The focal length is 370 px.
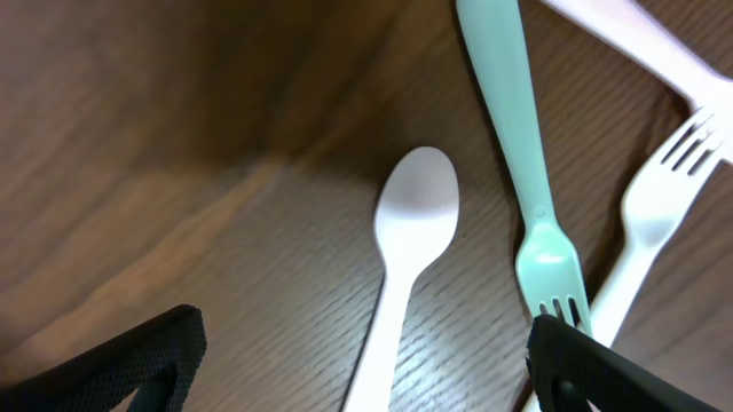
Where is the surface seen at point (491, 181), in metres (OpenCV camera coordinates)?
(0.055, -0.010, 0.159)

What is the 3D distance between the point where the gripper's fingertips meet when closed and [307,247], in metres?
0.077

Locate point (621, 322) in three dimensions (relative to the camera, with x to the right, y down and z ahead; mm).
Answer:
(112, 51, 159)

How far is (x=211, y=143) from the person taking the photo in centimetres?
16.1

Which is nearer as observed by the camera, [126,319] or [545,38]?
[545,38]

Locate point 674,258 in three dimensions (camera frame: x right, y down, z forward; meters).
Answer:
(0.135, 0.023, 0.160)

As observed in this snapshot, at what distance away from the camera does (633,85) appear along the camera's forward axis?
0.497ft

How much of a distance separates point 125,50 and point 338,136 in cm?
9.9

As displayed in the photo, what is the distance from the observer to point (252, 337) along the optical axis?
0.565ft

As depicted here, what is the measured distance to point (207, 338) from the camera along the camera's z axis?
17.3 cm

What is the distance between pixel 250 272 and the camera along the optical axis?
0.552 ft

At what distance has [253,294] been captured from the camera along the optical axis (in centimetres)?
16.9

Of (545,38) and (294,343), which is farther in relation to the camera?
(294,343)

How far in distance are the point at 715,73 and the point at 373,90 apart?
13.2 cm

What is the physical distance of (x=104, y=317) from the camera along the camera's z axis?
0.570 ft

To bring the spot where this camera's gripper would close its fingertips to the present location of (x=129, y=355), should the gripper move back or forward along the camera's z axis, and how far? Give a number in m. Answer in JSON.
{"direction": "back", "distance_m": 0.024}

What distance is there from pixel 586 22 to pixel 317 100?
11.4 centimetres

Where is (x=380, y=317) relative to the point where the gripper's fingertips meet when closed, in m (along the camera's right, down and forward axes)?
(0.008, 0.016, 0.072)

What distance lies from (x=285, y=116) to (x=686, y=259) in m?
0.184

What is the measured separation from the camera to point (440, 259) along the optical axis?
16.4 cm

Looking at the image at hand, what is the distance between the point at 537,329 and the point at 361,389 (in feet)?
0.356

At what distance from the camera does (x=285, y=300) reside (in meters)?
0.169

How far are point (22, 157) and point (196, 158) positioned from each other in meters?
0.080

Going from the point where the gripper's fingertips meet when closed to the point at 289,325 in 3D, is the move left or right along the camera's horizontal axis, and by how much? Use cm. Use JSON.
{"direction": "left", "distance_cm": 3.4}
